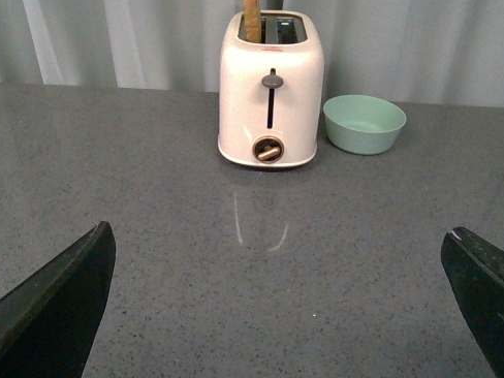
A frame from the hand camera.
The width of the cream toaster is 13 cm.
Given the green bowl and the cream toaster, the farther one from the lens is the green bowl.
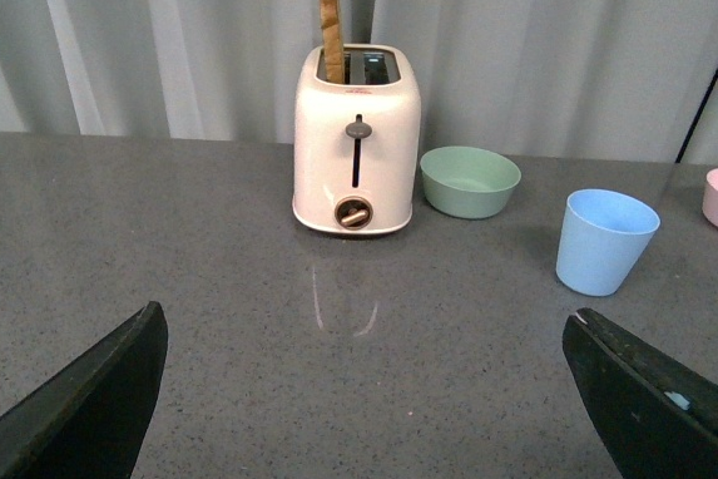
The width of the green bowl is 11 cm.
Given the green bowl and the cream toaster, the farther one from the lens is the green bowl.
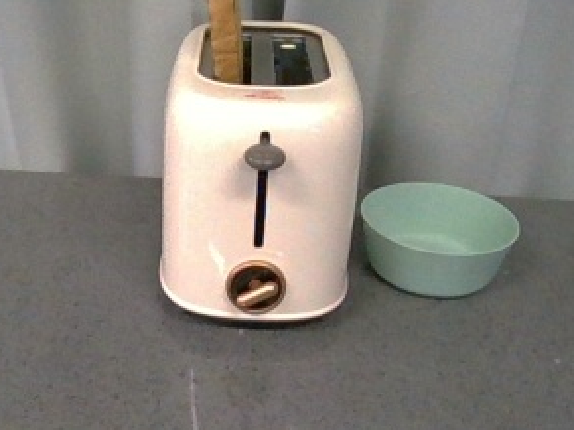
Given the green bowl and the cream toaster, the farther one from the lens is the green bowl.
